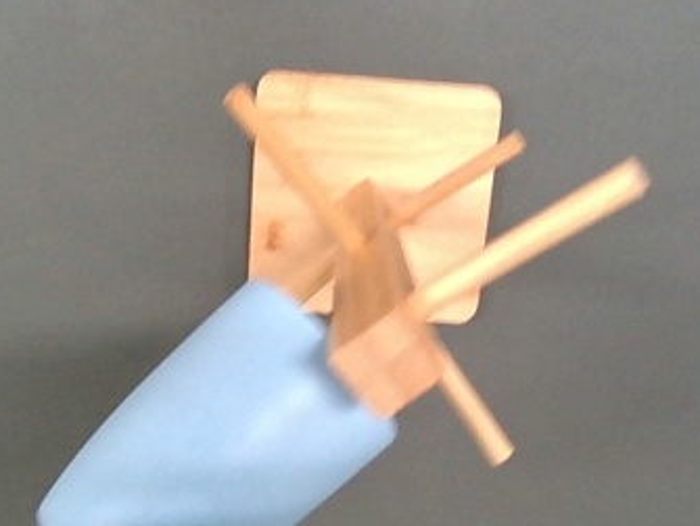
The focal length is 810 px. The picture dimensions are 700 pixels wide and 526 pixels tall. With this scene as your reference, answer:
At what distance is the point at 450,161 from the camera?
1.827 ft

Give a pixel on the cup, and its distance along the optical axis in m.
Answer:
(220, 453), 0.245 m

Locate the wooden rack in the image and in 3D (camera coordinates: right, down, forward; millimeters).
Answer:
[379,236], at (12, -10, 339)

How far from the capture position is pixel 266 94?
0.546 metres

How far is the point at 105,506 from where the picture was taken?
0.243m

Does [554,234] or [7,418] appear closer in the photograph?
[554,234]

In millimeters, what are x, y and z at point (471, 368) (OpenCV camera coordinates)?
(89, 78, 596)

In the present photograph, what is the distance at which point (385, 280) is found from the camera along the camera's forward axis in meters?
0.264

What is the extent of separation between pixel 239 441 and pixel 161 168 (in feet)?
1.165

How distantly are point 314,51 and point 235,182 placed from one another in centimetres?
10.4

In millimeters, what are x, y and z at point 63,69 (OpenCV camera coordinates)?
(-195, -131, 552)

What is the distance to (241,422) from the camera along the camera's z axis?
0.246m

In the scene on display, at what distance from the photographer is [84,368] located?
0.590 m

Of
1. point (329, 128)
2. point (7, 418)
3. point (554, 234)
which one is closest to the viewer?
point (554, 234)

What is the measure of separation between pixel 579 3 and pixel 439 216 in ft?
0.549

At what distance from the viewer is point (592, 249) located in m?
0.581

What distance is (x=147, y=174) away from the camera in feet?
1.856

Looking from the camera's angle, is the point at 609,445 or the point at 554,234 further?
the point at 609,445

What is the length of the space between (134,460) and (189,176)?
34.4 cm
